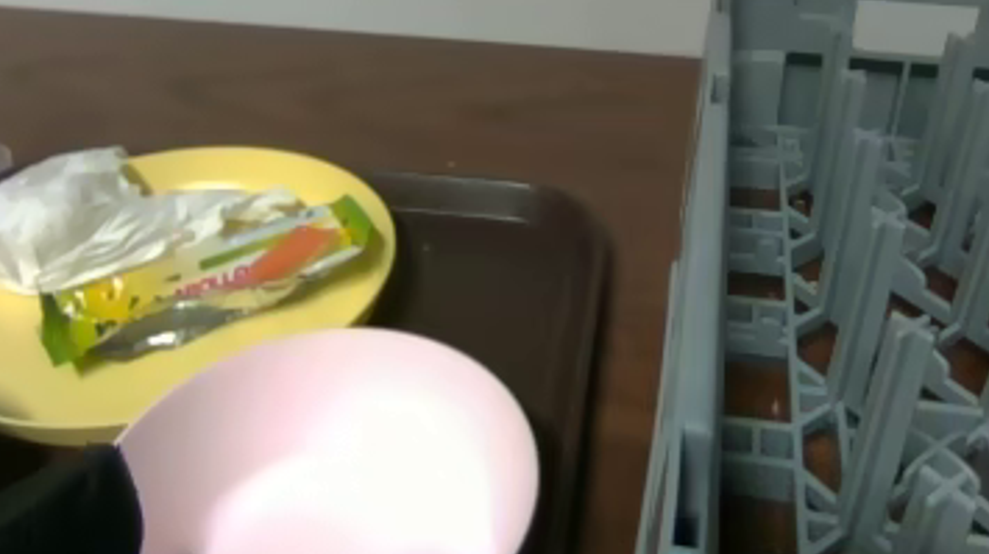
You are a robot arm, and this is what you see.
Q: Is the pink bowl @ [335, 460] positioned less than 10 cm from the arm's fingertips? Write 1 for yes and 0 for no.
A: 0
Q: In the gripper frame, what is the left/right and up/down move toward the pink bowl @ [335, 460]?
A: left: 7.5 cm and down: 12.8 cm
